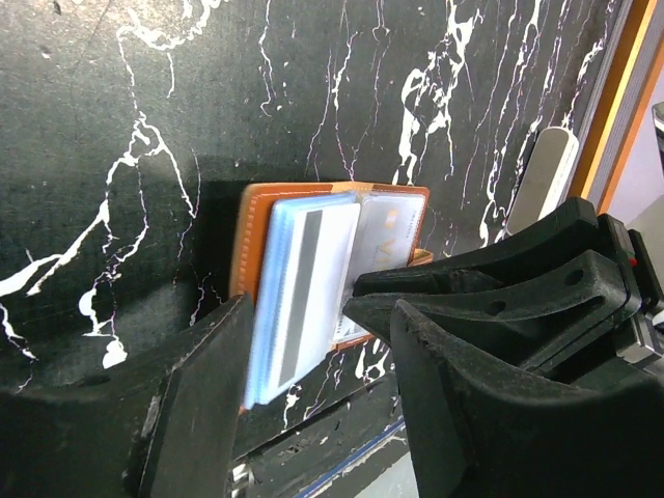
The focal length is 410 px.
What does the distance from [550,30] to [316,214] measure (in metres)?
0.283

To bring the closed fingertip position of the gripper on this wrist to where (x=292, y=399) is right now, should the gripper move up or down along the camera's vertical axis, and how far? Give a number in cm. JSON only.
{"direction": "down", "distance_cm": 6.9}

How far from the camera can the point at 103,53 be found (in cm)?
11.7

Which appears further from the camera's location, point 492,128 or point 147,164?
point 492,128

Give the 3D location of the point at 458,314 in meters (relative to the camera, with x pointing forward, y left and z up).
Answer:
(0.181, -0.059, -0.028)

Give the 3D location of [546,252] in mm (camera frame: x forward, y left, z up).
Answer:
(183, -100, 0)

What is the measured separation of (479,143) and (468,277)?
0.140 m

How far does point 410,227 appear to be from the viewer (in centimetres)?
25.0

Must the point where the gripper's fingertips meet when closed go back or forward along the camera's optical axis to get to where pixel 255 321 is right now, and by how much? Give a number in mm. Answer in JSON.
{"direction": "forward", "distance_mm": 20}

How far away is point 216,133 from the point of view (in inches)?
5.91

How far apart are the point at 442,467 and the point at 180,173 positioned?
0.401 feet

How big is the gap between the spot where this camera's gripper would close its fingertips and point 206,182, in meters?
0.063

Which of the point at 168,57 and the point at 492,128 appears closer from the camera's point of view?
the point at 168,57

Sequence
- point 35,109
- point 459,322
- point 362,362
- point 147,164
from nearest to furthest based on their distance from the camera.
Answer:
point 35,109 < point 147,164 < point 459,322 < point 362,362

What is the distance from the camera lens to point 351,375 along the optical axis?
11.08 inches

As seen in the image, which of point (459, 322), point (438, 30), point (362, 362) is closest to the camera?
point (459, 322)

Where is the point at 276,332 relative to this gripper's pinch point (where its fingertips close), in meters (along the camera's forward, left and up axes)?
(0.024, 0.019, -0.015)

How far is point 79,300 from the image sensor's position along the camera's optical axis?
13.6 centimetres

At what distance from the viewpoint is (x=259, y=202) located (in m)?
0.151

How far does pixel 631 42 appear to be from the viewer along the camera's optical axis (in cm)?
40.4

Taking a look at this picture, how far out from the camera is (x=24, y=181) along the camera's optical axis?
114 mm

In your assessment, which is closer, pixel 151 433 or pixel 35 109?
pixel 151 433

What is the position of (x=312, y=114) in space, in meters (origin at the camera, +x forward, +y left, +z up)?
(0.179, 0.005, 0.060)

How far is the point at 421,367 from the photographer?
0.321ft

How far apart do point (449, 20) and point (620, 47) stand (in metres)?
0.311

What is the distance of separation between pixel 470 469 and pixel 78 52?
138mm
